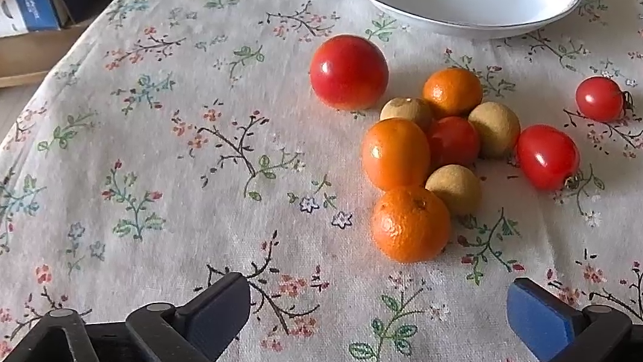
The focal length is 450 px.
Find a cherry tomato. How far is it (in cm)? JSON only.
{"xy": [548, 154], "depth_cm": 20.6}
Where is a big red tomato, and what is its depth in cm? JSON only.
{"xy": [350, 70], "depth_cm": 22.8}
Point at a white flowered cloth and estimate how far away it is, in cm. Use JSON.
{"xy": [179, 151], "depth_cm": 23.1}
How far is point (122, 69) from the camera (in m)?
0.271
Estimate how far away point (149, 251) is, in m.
0.194
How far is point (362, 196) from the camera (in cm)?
22.0
